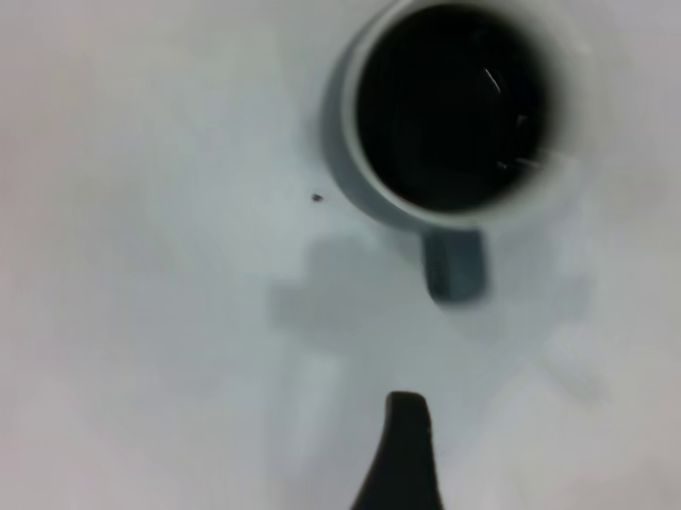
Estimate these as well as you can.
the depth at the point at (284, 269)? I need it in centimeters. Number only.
33.8
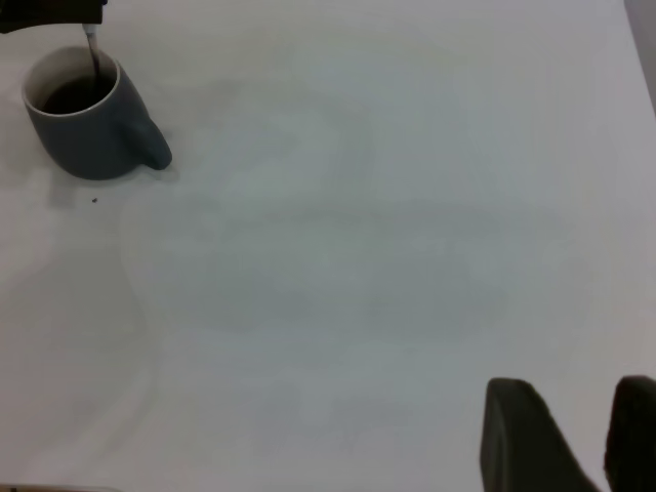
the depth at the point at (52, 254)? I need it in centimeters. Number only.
54.1
